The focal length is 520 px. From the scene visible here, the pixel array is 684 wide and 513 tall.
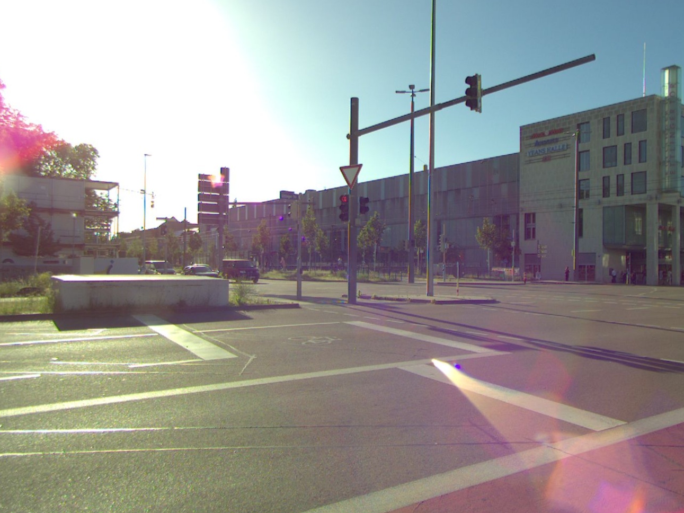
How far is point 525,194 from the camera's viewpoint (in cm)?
7372

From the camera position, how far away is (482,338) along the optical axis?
30.6 feet

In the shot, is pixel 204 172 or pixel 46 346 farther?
pixel 204 172

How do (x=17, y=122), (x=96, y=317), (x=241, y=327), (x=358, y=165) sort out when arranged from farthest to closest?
(x=17, y=122)
(x=358, y=165)
(x=96, y=317)
(x=241, y=327)

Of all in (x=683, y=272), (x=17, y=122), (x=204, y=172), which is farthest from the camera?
(x=683, y=272)

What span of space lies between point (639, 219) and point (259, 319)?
67575 mm

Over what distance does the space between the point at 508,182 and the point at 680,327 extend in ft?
223

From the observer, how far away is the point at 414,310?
531 inches

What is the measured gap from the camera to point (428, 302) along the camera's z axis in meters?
15.8

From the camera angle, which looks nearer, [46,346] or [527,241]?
[46,346]

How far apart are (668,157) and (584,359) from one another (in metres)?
63.8

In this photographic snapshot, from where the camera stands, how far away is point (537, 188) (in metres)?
72.4

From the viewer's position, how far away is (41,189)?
43.3 m

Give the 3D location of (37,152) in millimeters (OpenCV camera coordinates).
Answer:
(-36504, -11965, 61345)

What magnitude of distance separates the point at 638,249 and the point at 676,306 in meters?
65.7

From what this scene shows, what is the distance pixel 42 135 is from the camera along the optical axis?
64356mm

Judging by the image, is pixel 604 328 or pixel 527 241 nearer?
pixel 604 328

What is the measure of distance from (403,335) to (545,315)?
5506mm

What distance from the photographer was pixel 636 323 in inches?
474

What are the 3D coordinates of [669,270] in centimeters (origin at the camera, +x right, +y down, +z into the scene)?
(3939, 159, 6405)

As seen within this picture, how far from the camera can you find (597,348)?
8.62m

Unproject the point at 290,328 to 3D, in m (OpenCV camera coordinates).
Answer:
(-1.00, 1.32, 9.92)

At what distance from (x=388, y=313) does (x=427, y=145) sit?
9.22 metres
